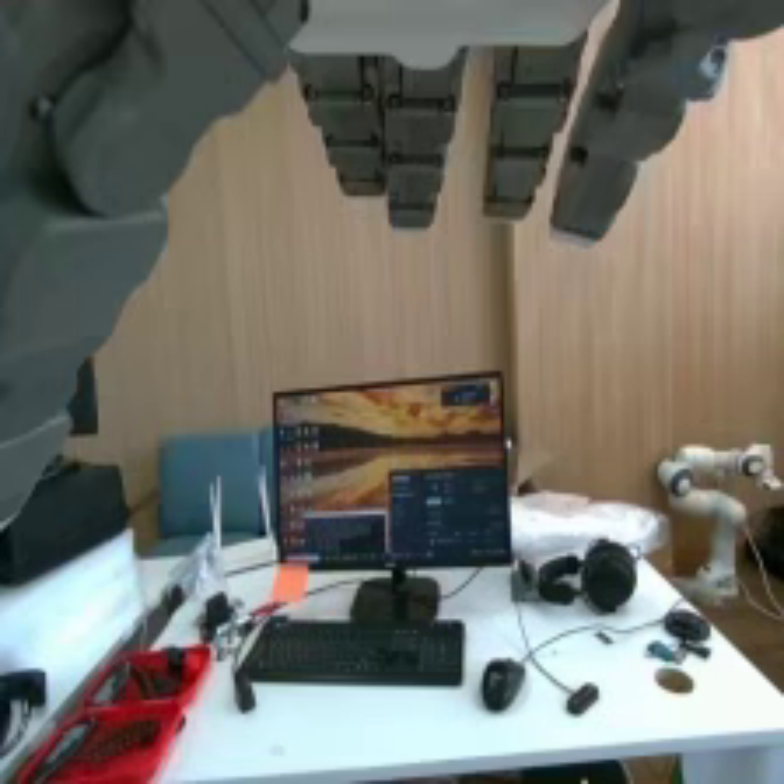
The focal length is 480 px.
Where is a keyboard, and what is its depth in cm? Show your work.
Pixel: (355, 652)
Opposite edges: (254, 648), (460, 655)
Size in the image = √((460 - 254)² + (655 - 648)²) = 206 px
Physical size ≈ 41.6 cm
Distance from the camera = focal length × physical size / size in the image = 480 × 41.6 / 206 = 96.9 cm
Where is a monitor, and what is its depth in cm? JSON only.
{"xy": [390, 463], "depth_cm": 107.1}
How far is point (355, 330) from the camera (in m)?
2.67
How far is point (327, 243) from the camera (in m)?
2.63
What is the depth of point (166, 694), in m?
0.88
